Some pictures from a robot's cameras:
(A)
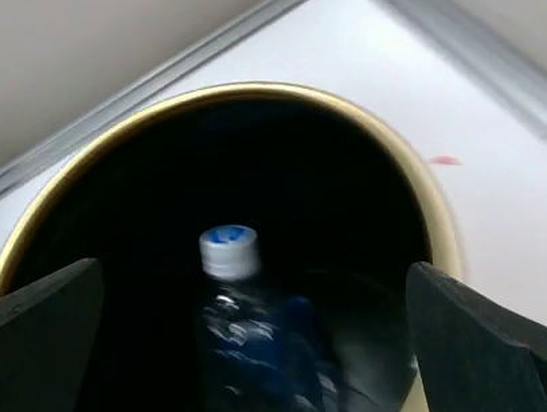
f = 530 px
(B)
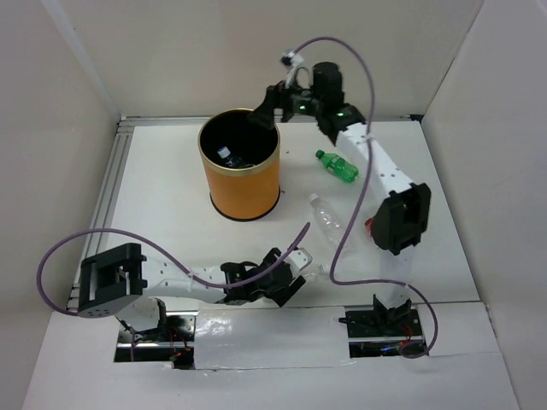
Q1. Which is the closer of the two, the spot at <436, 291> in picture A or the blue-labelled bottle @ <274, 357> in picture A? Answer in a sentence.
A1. Measured from the camera, the closer of the spot at <436, 291> in picture A and the blue-labelled bottle @ <274, 357> in picture A is the spot at <436, 291> in picture A.

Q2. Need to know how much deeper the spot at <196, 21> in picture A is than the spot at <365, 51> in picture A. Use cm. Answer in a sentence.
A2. Depth-wise, the spot at <196, 21> in picture A exceeds the spot at <365, 51> in picture A by 11.7 cm.

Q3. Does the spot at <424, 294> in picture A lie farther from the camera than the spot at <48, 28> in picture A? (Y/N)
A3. N.

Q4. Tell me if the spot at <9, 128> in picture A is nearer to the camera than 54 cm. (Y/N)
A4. N.

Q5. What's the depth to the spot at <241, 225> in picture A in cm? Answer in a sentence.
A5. Along the camera's viewing axis, the spot at <241, 225> in picture A is 33.7 cm out.

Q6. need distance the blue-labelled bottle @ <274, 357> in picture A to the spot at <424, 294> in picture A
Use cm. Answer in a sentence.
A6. The vector from the blue-labelled bottle @ <274, 357> in picture A to the spot at <424, 294> in picture A has a length of 20.1 cm.

